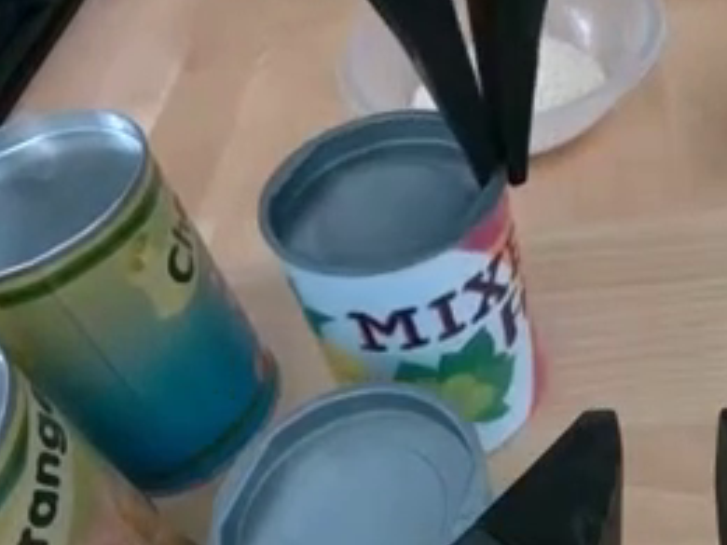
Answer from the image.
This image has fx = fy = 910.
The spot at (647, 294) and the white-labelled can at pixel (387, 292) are 4 in apart.
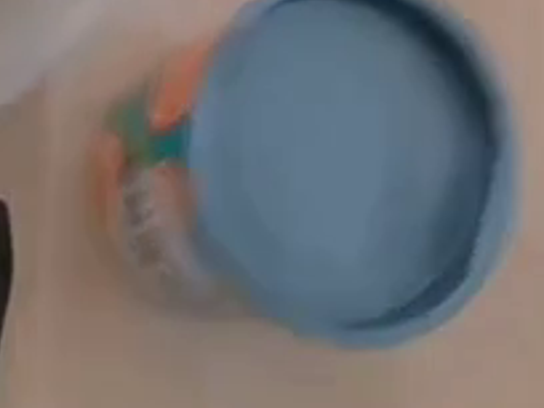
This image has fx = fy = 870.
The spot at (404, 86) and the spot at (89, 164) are 3 in apart.
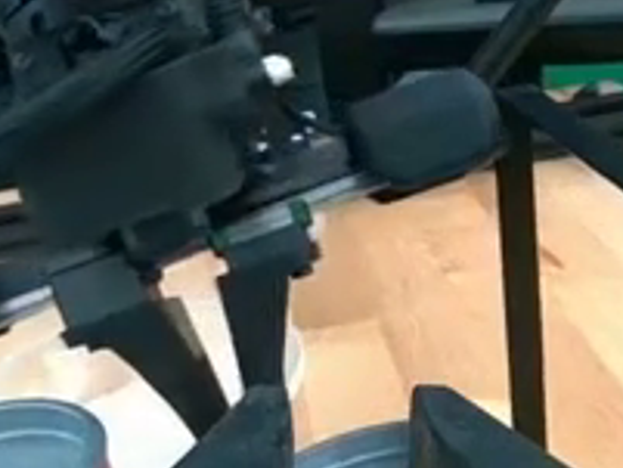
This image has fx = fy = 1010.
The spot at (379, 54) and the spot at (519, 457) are 39 in apart.
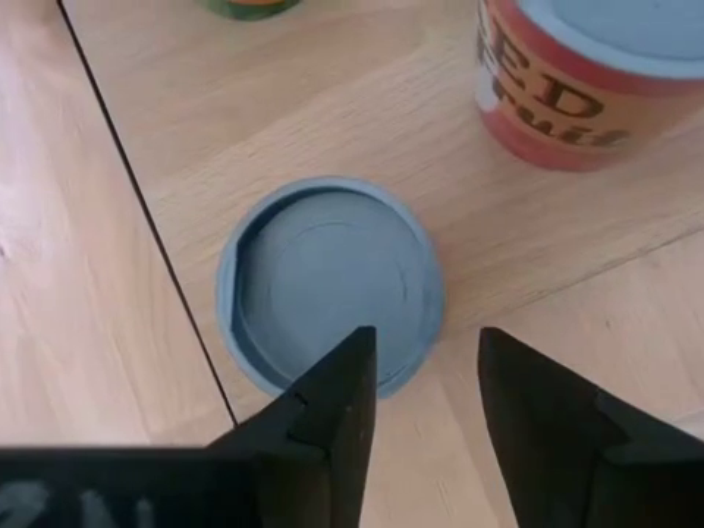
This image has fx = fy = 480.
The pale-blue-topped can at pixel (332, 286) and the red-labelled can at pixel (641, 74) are 3 in apart.
